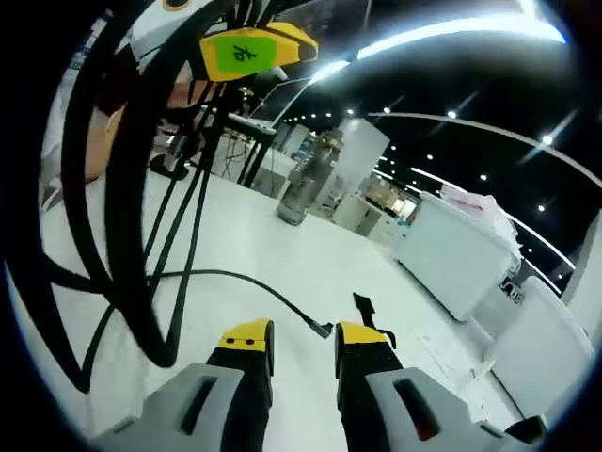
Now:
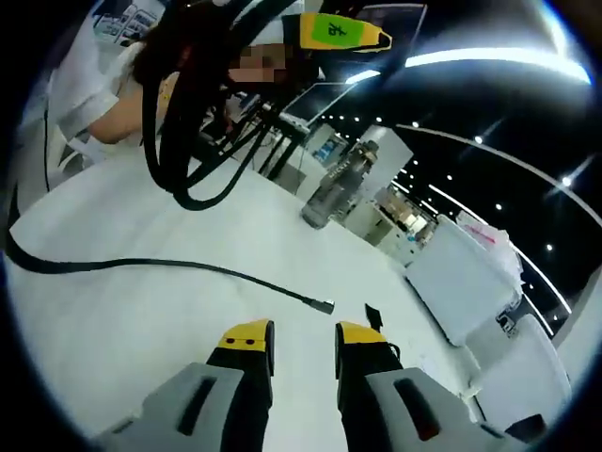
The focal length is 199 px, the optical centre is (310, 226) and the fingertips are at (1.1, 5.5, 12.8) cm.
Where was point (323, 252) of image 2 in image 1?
[302, 248]
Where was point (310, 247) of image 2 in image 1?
[290, 244]
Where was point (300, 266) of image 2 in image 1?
[278, 264]
